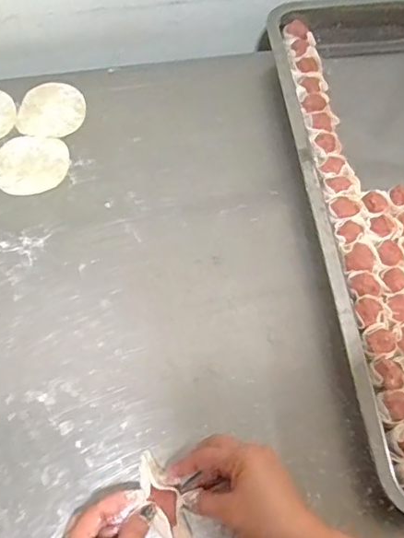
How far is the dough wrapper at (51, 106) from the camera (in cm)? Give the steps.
Edge pixels: (17, 110), (86, 110)
True span ~ 8.3 cm
Span in the image = 86 - 17 = 69 px
Focal length ~ 540 px
Distance = focal length * true span / span in the image = 540 * 8.3 / 69 = 65.0 cm
